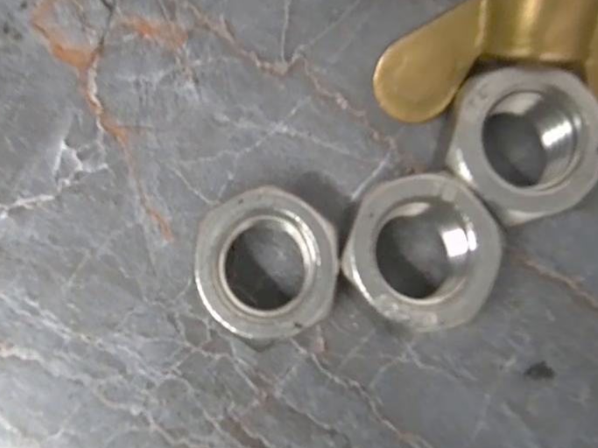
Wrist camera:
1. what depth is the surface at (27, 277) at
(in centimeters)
10.6 centimeters
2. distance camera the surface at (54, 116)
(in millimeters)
111 millimeters
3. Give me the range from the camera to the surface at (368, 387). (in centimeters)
10.8 centimeters
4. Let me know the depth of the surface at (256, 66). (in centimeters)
11.4 centimeters
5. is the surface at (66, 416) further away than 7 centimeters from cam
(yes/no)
Yes
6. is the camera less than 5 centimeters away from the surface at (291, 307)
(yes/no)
No
